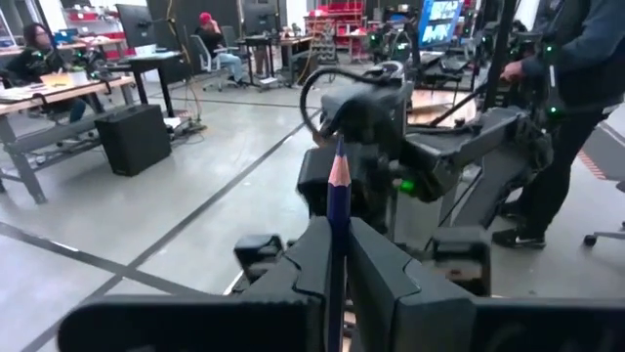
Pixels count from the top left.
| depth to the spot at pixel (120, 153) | 2.9 meters |
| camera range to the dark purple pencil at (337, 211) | 0.1 meters |
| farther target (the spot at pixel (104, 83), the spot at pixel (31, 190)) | the spot at pixel (104, 83) |
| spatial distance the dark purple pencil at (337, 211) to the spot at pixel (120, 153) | 3.4 meters |
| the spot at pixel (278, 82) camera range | 5.9 meters |
